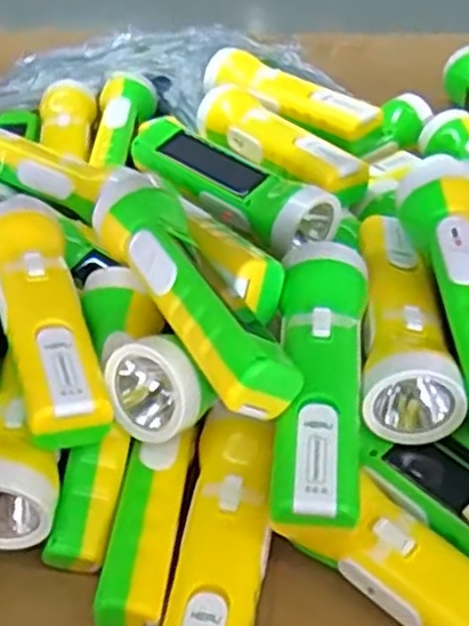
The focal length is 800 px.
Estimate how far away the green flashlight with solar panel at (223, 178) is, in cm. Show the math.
Edges: (131, 142), (332, 238)
True size ≈ 15.8 cm
Size in pixels = sqrt((332 - 131)^2 + (238 - 142)^2) = 223 px
Depth = focal length * true size / size in pixels = 800 * 15.8 / 223 = 56.7 cm
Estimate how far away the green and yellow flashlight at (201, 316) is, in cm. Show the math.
Edges: (106, 178), (284, 412)
True size ≈ 16.0 cm
Size in pixels = sqrt((284 - 106)^2 + (412 - 178)^2) = 294 px
Depth = focal length * true size / size in pixels = 800 * 16.0 / 294 = 43.5 cm
